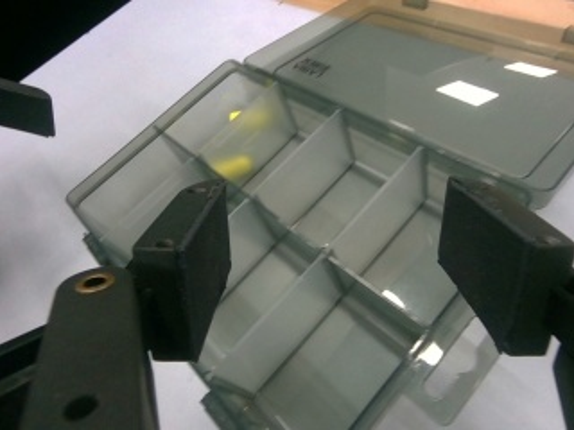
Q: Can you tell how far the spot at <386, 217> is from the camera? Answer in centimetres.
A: ~17.6 cm
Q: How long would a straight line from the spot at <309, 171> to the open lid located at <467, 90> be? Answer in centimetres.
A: ~11.3 cm
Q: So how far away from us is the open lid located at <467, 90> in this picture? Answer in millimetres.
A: ~228 mm
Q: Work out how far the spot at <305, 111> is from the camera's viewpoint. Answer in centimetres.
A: ~24.1 cm
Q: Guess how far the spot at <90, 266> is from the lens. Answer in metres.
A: ~0.249 m
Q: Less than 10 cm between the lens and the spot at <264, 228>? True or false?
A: False
